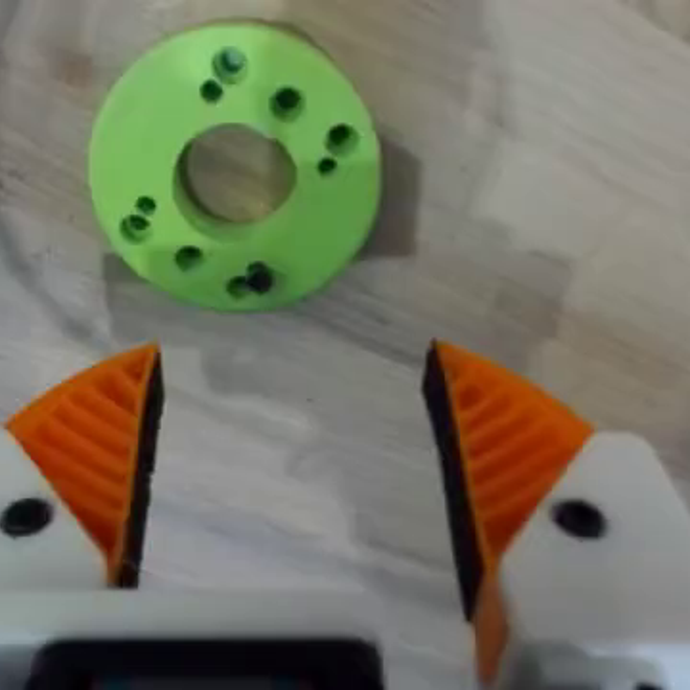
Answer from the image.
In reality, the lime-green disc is 87 millimetres wide.
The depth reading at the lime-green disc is 205 millimetres.
